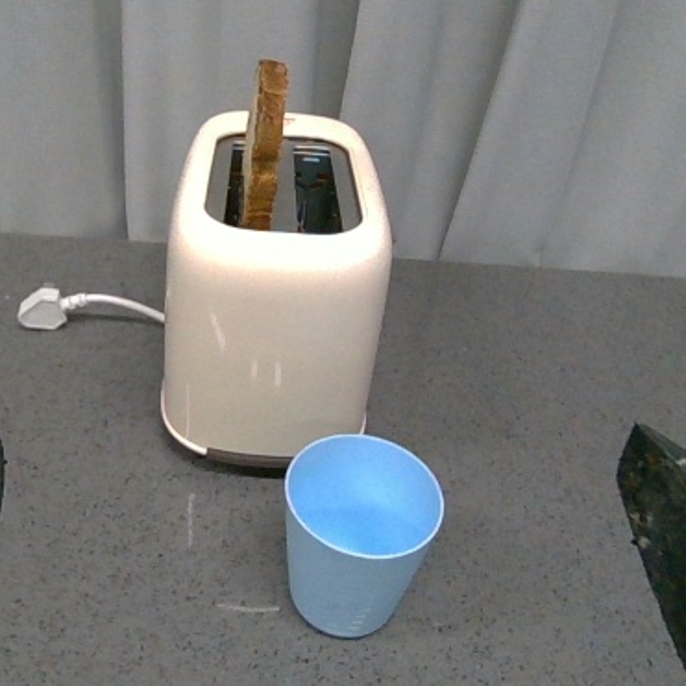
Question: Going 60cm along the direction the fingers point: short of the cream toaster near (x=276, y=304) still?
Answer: no

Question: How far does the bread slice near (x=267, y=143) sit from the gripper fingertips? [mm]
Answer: about 305mm

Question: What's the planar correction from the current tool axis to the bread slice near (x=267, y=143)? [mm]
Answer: 6mm to the right and 50mm down

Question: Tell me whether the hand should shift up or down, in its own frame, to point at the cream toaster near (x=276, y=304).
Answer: down

